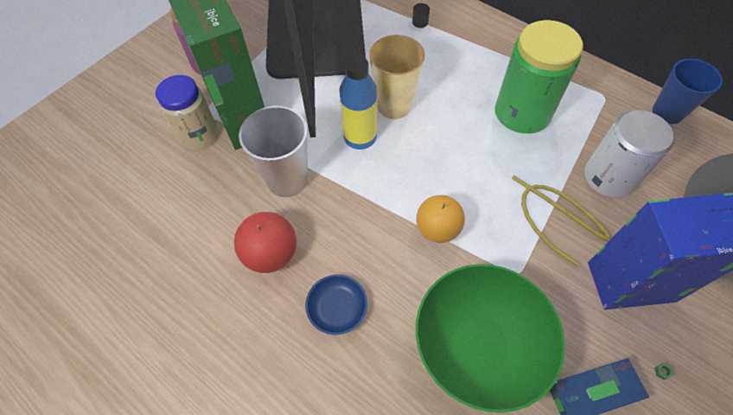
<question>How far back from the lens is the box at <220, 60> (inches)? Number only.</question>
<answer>23.5</answer>
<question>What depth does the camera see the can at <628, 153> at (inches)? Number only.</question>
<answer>23.9</answer>
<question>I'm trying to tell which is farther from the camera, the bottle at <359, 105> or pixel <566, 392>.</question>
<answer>bottle at <359, 105></answer>
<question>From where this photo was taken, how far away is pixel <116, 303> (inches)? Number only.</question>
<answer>24.8</answer>
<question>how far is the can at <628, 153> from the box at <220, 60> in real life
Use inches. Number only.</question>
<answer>20.6</answer>
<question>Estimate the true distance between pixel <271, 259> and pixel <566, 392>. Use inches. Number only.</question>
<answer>14.8</answer>
